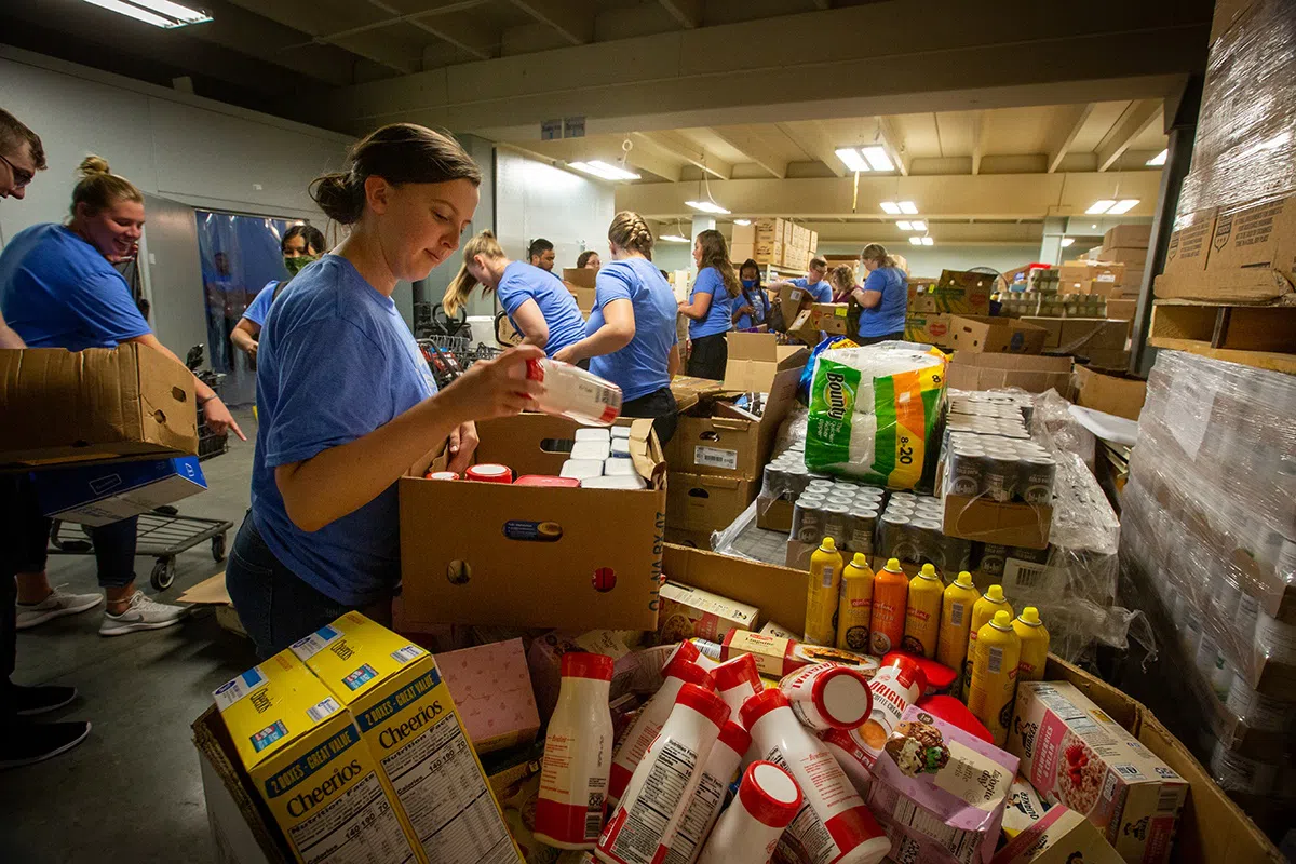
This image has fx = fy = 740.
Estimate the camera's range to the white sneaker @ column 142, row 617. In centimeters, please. Approx. 231.7 centimeters.
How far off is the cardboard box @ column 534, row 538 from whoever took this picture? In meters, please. Approx. 1.081 meters.
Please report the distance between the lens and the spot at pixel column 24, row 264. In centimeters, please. Approx. 186.2 centimeters.
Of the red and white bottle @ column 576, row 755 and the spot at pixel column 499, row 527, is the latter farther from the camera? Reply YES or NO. YES.
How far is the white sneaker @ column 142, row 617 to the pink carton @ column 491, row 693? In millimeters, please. Approx. 1871 millimeters.
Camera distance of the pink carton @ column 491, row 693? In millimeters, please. Approx. 1053 millimeters.
